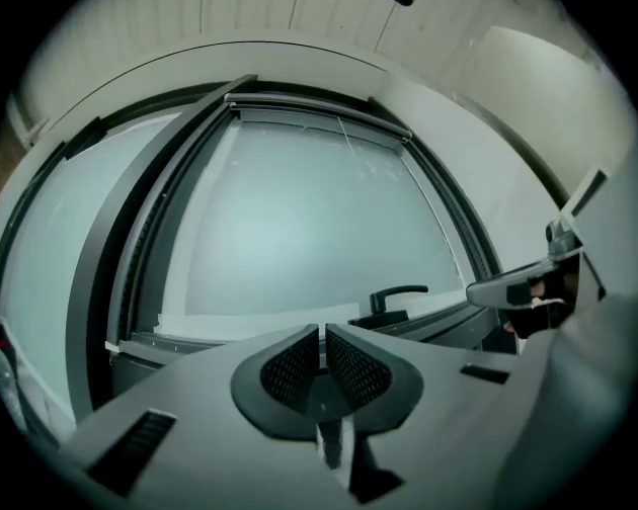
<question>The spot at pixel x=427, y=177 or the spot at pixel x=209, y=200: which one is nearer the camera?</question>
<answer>spot at pixel x=209, y=200</answer>
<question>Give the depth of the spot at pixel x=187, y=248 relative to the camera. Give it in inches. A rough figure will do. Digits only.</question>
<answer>9</answer>
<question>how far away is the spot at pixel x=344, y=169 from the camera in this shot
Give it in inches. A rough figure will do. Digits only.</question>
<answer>18</answer>
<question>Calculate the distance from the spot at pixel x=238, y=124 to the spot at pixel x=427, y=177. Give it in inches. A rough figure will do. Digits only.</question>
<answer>30</answer>
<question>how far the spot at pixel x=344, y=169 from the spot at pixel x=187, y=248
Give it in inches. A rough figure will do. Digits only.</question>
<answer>19</answer>
